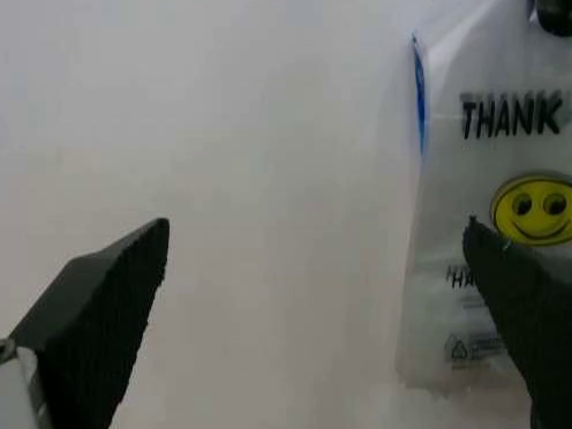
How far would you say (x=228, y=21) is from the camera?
1.487 ft

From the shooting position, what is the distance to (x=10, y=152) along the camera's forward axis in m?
0.510

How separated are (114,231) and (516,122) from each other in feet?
1.684

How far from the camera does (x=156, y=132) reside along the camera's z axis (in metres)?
0.487

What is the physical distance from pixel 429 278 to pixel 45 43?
51.8cm

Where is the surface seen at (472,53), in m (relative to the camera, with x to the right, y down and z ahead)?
(0.187, -0.121, 0.380)

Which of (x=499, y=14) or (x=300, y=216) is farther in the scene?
(x=300, y=216)

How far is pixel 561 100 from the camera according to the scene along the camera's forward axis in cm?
41.1

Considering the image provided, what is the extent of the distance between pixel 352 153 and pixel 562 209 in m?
0.243

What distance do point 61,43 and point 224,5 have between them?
0.213 meters

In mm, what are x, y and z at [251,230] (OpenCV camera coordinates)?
(-45, 16, 500)

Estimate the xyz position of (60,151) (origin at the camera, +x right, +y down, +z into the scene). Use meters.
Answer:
(-0.304, -0.063, 0.503)

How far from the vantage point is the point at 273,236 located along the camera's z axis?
0.499 meters

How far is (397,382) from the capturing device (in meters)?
0.520

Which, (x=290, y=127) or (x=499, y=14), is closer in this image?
(x=499, y=14)

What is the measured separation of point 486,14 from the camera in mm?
384

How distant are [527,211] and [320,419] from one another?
13.49 inches

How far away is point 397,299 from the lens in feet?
1.637

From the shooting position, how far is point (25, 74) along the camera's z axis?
48.7cm

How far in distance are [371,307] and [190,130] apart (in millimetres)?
296
